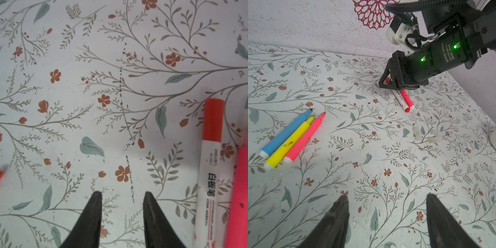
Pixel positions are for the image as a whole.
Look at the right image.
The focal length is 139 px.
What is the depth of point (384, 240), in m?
0.225
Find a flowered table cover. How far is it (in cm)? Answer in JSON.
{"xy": [395, 171], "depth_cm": 30.2}
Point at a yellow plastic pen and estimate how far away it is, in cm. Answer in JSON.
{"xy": [290, 141], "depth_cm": 25.1}
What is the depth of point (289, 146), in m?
0.250
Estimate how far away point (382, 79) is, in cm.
34.5
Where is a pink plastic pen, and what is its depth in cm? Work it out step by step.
Pixel: (303, 137)
Edges: (287, 161), (325, 112)
Apparent size = sqrt((325 - 287)**2 + (161 - 112)**2) = 62 px
Actual size ~ 11.7 cm
Depth = focal length * actual size / apparent size = 139 * 11.7 / 62 = 26.2 cm
